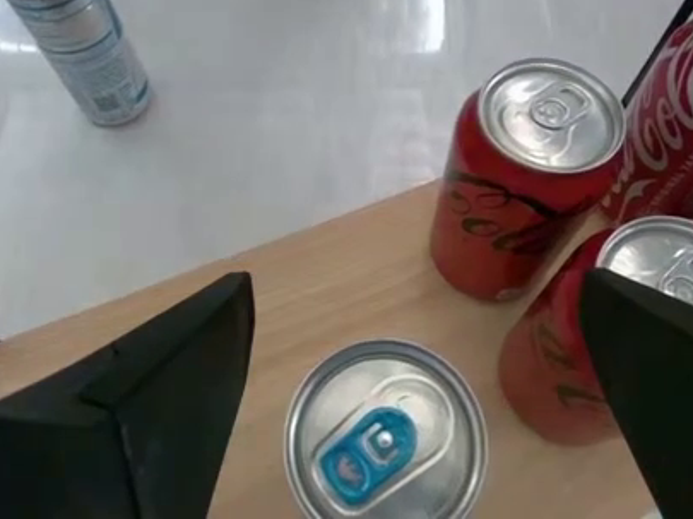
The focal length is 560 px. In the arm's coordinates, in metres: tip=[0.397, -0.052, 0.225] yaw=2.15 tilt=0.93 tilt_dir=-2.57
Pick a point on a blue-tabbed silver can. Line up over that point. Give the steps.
Blue-tabbed silver can: pixel (385, 430)
Spot straight below the gripper: (401, 374)
Error right in the image ≈ -0.004 m
Error up in the image ≈ -0.014 m
Image right, in the arm's axes = (cos(yaw), sin(yaw)) = (cos(2.15), sin(2.15)) = (-0.547, 0.837)
Image up, in the arm's axes = (-sin(yaw), cos(yaw)) = (-0.837, -0.547)
Move = error right * image right + error up * image up = -0.004 * (-0.547, 0.837) + (-0.014) * (-0.837, -0.547) = (0.014, 0.004) m
Target = tip + move = (0.397, -0.052) + (0.014, 0.004) = (0.411, -0.048) m
Length of the move = sqrt(0.014^2 + 0.004^2) = 0.015 m
Lined up already (within 0.02 m)? 0.015 < 0.02, so yes
